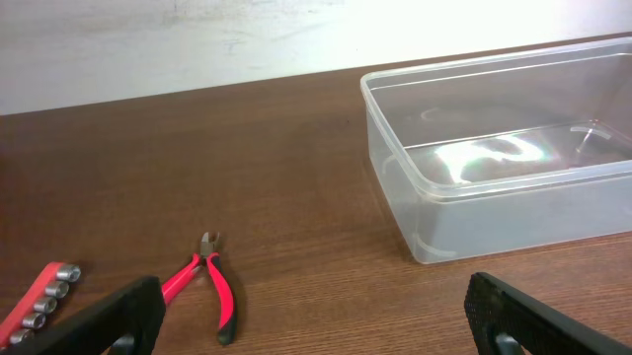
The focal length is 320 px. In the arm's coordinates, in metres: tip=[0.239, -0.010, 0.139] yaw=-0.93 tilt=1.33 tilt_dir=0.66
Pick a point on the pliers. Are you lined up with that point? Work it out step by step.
Pliers: pixel (207, 256)
Spot straight below the gripper: below the image
Offset right in the image ≈ -0.108 m
Offset up in the image ≈ 0.122 m
Image right, in the arm's axes = (cos(yaw), sin(yaw)) = (cos(-0.93), sin(-0.93)) = (0.598, -0.802)
Image up, in the arm's axes = (-sin(yaw), cos(yaw)) = (0.802, 0.598)
Move = offset right × image right + offset up × image up = -0.108 × (0.598, -0.802) + 0.122 × (0.802, 0.598) = (0.033, 0.160) m
New position = tip + move = (0.239, -0.010) + (0.033, 0.160) = (0.272, 0.150) m
Length of the move = √(0.033² + 0.160²) = 0.163 m
Lined up (within 0.02 m)? 0.163 ≥ 0.02, so no
